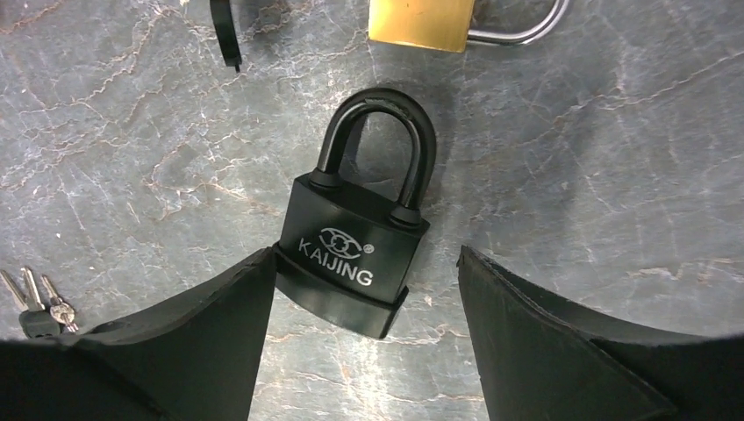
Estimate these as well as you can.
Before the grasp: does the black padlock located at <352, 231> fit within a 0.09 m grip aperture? Yes.
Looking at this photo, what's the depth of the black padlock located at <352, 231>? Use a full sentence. The black padlock located at <352, 231> lies at roughly 13.1 cm from the camera.
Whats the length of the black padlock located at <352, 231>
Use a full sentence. A ruler laid along the black padlock located at <352, 231> would read about 8.5 cm.
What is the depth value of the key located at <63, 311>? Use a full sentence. The z-distance from the camera to the key located at <63, 311> is 24.8 cm.
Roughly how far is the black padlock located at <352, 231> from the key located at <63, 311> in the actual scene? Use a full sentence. The black padlock located at <352, 231> and the key located at <63, 311> are 23.7 cm apart.
